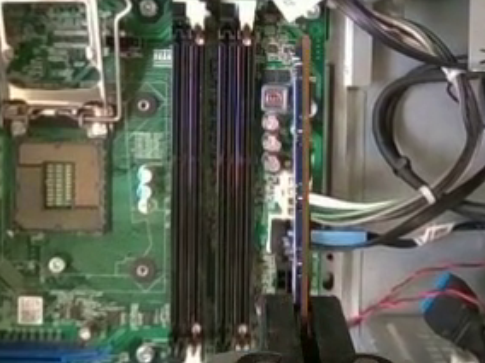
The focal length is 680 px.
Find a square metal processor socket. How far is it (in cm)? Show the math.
Position in the image: (64, 186)
Opposite edges: (16, 186), (105, 186)
Apparent size = 105 - 16 = 89 px
Physical size ≈ 4.0 cm
Distance = focal length × physical size / apparent size = 680 × 4.0 / 89 = 30.6 cm
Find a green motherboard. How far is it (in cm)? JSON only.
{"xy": [137, 256], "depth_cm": 30.6}
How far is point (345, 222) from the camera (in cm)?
25.8
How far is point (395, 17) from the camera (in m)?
0.278
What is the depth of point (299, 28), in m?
0.301
